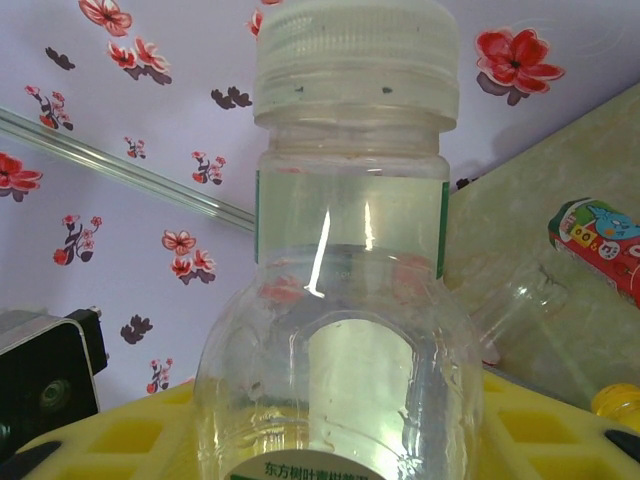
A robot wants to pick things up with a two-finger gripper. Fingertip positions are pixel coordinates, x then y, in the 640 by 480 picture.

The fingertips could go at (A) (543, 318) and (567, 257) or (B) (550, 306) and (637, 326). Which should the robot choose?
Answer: A

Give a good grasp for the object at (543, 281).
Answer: [[520, 279], [588, 296]]

